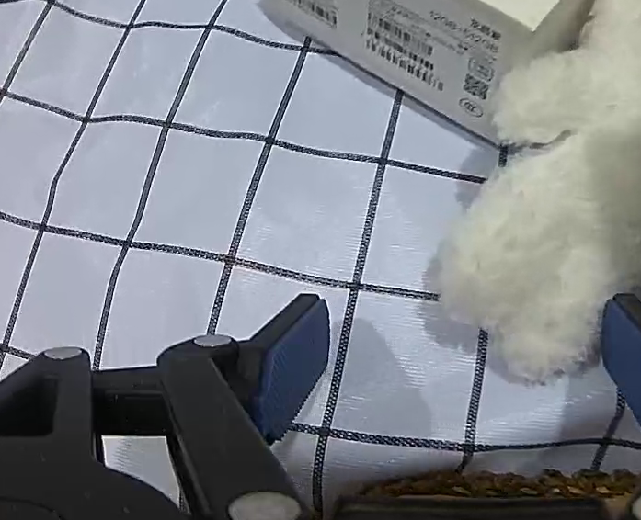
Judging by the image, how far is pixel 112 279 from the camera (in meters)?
0.198

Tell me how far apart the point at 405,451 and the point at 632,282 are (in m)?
0.070

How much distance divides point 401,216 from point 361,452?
2.68 inches

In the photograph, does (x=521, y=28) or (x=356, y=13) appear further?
(x=356, y=13)

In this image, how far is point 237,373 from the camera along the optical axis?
0.112 m

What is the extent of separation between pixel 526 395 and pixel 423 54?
0.097 m

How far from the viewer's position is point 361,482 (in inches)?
6.35

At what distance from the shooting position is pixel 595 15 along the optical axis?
0.546ft

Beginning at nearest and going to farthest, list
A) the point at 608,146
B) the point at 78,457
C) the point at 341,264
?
1. the point at 78,457
2. the point at 608,146
3. the point at 341,264

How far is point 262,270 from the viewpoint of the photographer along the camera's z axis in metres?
0.190

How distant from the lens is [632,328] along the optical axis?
0.116 meters

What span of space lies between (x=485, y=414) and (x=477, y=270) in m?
0.036

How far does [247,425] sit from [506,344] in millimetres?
91

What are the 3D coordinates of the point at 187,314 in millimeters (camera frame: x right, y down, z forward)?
(-37, 16, 188)

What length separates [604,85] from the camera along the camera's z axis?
0.508 feet

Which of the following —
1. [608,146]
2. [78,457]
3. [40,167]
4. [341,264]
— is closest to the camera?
[78,457]

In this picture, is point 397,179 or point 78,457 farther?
point 397,179

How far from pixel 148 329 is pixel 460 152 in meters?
0.106

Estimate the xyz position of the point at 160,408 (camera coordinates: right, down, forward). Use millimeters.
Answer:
(-25, 23, 103)

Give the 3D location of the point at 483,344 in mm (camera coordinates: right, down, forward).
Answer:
(40, 22, 170)

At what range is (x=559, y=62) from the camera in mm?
157

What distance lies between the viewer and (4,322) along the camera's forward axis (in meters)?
0.200

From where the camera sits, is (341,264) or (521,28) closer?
(521,28)
